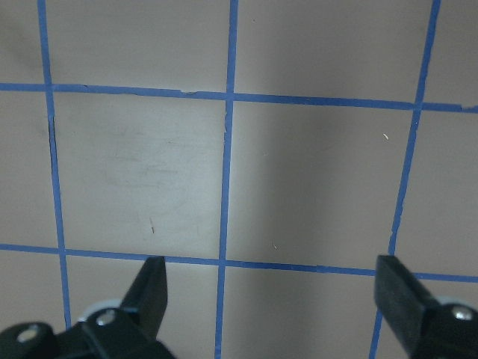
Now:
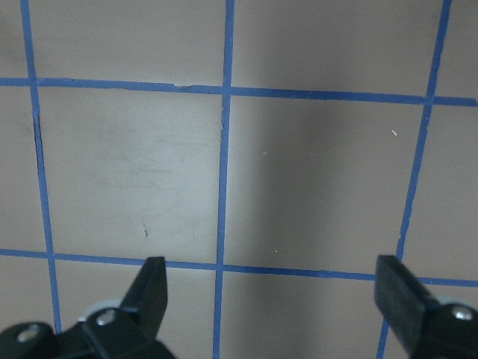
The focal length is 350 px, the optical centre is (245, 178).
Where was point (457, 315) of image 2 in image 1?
on the gripper
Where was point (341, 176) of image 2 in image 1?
[337, 177]
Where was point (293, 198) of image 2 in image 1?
[292, 197]
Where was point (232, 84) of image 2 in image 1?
[235, 91]
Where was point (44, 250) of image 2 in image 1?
[56, 246]
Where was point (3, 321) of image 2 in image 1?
[15, 315]
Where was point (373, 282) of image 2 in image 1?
[369, 279]
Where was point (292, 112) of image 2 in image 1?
[291, 117]
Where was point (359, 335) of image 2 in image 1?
[354, 328]
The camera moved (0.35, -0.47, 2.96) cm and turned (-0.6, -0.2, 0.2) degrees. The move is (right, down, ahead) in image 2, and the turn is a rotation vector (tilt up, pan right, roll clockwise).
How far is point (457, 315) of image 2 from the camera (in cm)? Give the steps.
Match in image 1: it moves with the camera, so can't triangulate
Depth by eye ≈ 9.7 cm
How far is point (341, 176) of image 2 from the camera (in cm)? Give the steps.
Match in image 1: (337, 177)
Lens distortion: small
Corrected for the turn = (337, 177) rotated by (0.6, 0.2, -0.2) degrees = (338, 173)
Disparity in x = 338 − 341 = -3 px, too small to triangulate
Depth by eye ≈ 44.0 cm
